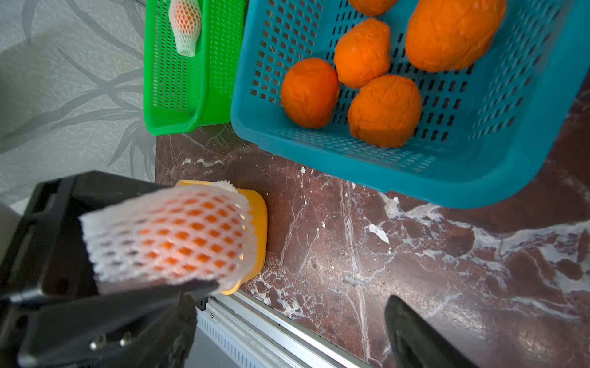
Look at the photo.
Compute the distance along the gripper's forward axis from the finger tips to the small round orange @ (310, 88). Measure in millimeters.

185 mm

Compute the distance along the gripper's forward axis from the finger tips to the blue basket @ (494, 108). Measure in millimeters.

96 mm

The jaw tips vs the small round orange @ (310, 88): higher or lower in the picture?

lower

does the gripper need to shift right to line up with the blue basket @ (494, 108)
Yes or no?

yes

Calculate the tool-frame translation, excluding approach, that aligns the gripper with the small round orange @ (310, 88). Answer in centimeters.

right: 2.2 cm / up: 7.5 cm

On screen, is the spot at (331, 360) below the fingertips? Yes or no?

yes

